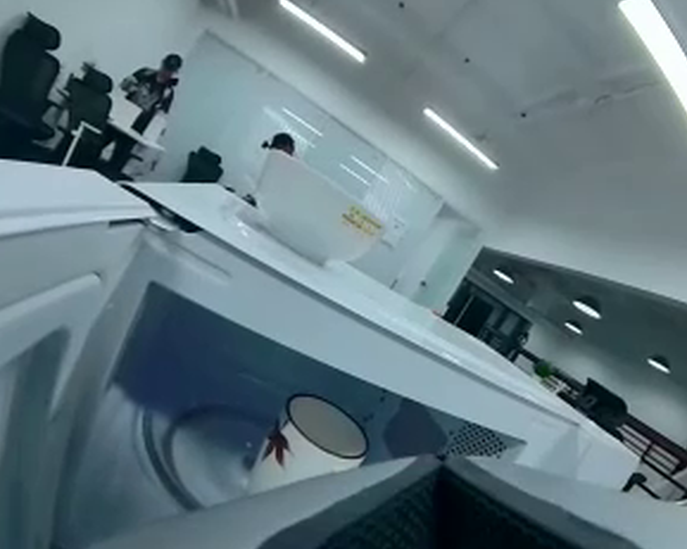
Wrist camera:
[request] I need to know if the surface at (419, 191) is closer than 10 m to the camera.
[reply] Yes
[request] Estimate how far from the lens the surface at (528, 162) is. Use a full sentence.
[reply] Measured from the camera, the surface at (528, 162) is 4.82 m away.
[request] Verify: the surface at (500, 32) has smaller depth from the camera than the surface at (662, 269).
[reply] No
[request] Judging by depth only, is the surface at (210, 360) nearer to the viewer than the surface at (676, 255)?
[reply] Yes
